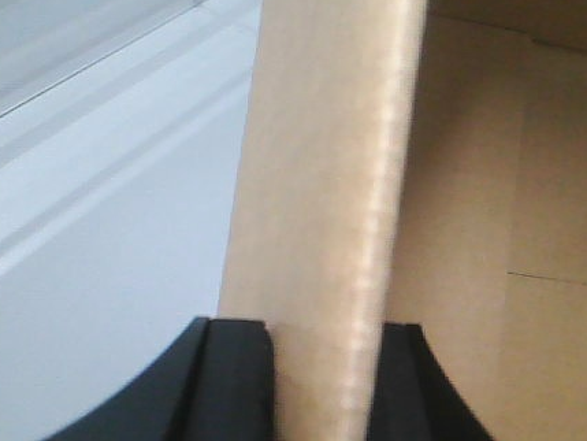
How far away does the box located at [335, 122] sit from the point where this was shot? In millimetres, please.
104mm
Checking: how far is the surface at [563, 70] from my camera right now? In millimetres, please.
386mm
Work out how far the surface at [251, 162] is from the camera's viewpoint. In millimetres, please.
192mm
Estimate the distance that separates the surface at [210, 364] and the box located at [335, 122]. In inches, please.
1.6in
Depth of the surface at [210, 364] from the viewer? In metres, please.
0.095m
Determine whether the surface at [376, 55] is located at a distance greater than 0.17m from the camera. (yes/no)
no
